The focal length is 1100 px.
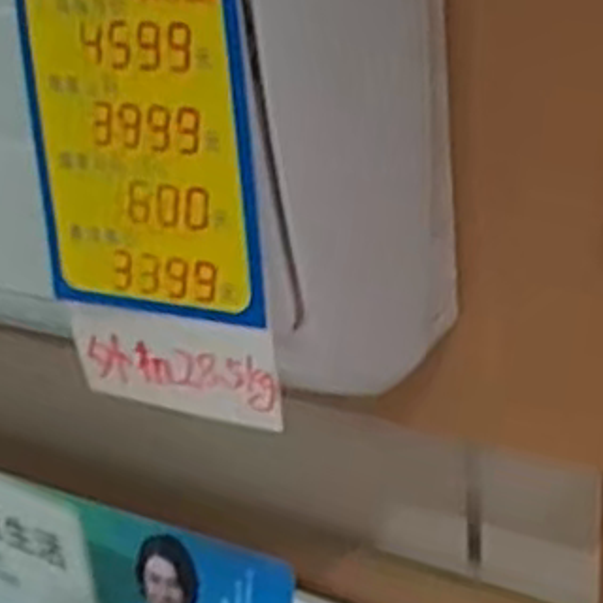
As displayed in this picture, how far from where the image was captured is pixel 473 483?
78.4 cm

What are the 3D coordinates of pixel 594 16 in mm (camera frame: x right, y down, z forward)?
(145, -141, 556)

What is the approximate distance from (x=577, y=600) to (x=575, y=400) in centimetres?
22.1

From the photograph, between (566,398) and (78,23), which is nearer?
(78,23)

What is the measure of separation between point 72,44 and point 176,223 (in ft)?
0.289

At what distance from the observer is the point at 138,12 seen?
46.6 cm

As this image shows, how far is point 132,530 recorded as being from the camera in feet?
2.521

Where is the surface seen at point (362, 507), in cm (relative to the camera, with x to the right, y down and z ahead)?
(5.7, 19.4, 102.3)

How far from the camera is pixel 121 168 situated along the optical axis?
49.9 cm

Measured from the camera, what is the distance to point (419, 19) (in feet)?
1.821

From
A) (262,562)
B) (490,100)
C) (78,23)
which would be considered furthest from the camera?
(262,562)

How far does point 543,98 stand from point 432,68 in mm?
62

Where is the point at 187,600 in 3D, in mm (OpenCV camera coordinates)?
(-80, 208, 756)

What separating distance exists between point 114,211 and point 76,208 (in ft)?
0.078

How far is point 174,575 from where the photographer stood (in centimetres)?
76.5

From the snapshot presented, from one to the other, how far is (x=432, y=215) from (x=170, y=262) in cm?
15.7

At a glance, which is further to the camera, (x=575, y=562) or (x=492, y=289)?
(x=575, y=562)

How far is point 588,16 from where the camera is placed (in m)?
0.557

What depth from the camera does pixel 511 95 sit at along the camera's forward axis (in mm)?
591

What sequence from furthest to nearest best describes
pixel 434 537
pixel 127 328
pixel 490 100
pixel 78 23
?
pixel 434 537
pixel 490 100
pixel 127 328
pixel 78 23

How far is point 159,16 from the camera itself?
462 mm

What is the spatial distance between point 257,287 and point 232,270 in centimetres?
1.4

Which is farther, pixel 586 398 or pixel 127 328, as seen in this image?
pixel 586 398
